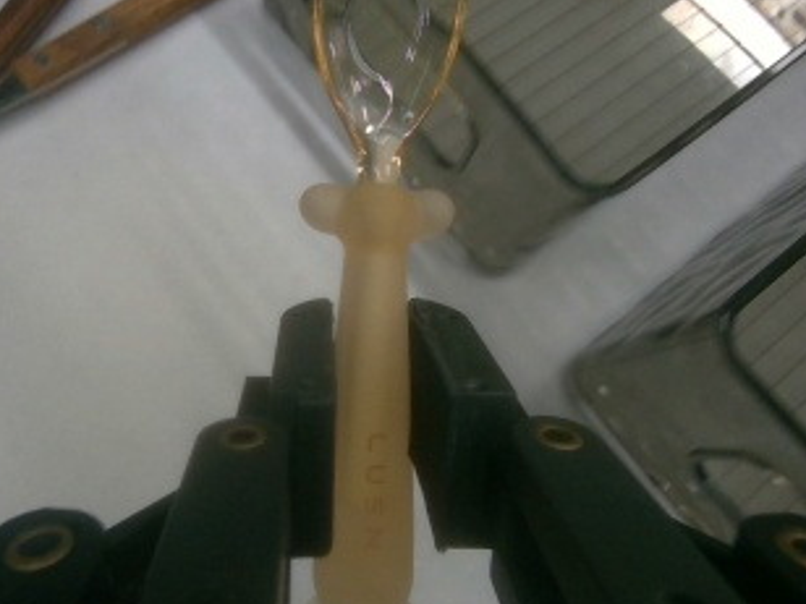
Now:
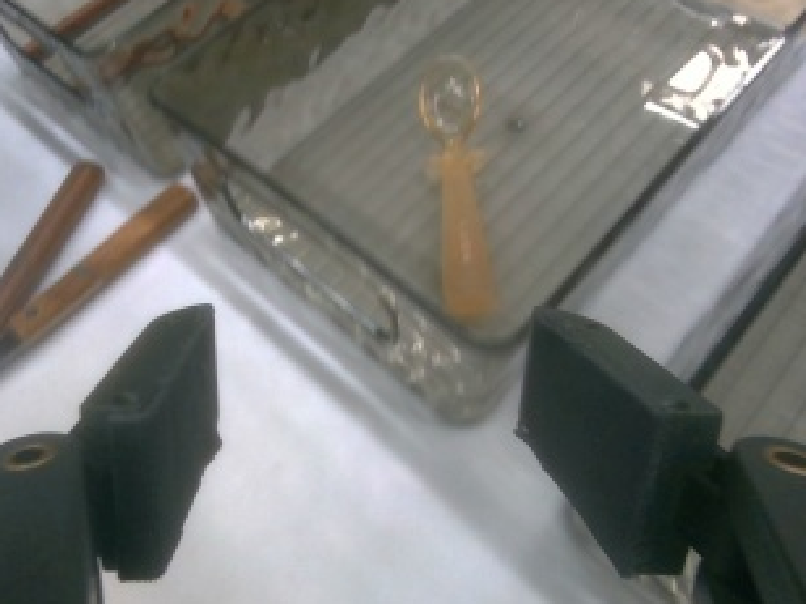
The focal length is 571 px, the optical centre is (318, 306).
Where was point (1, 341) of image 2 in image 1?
[2, 85]
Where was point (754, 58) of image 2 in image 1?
out of view
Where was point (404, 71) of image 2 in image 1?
out of view
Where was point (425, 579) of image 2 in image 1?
hidden
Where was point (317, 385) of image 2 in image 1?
hidden
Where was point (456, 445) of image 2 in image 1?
[478, 293]
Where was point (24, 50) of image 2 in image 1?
out of view
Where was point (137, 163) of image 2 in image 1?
out of view
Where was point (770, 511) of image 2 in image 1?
on the gripper
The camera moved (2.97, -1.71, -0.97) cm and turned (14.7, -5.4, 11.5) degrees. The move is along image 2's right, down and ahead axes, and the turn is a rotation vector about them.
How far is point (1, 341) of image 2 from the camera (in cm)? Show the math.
In image 1: (2, 85)
Lens distortion: small
With the camera's turn undone = (2, 85) rotated by (-14.7, 5.4, -11.5) degrees = (62, 301)
Shift in x = 62 − 1 = 61 px
Pixels from centre = 62 − 318 = -256 px
Depth = (focal length × move right − pixels from centre × move ahead) / shift = (571 × 2.97 − (-256) × (-0.97)) / 61 = (1695.87 − 248.32) / 61 = 1447.55 / 61 = 23.7 cm
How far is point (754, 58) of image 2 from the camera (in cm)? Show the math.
In image 1: out of view, so can't triangulate
Depth by eye ≈ 26.6 cm
